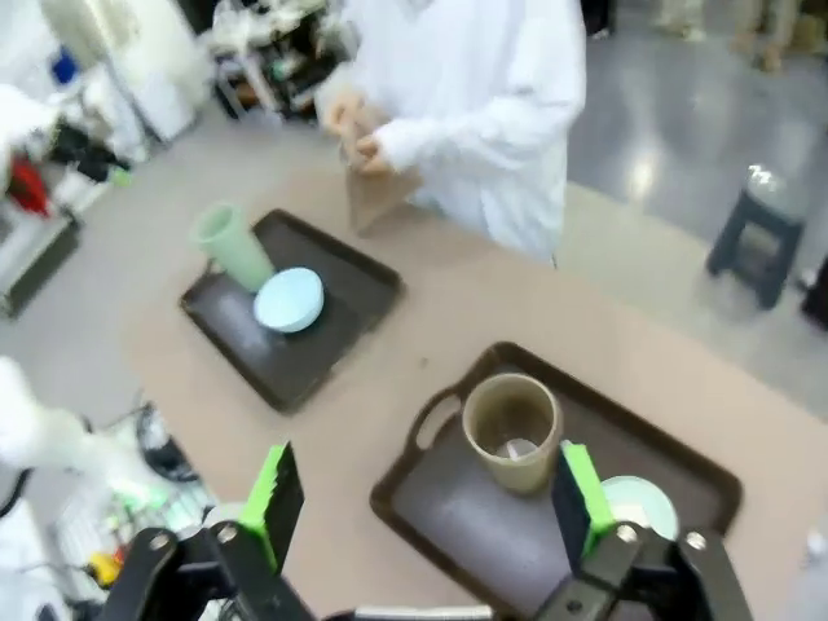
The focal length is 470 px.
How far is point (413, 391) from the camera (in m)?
0.66
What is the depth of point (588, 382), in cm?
57.0
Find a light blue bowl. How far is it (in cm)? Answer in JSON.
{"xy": [289, 303], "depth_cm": 78.2}
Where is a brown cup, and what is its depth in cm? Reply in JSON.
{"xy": [512, 419], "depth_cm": 53.8}
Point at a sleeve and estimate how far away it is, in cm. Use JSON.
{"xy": [505, 135], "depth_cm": 60.0}
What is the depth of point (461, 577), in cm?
49.8
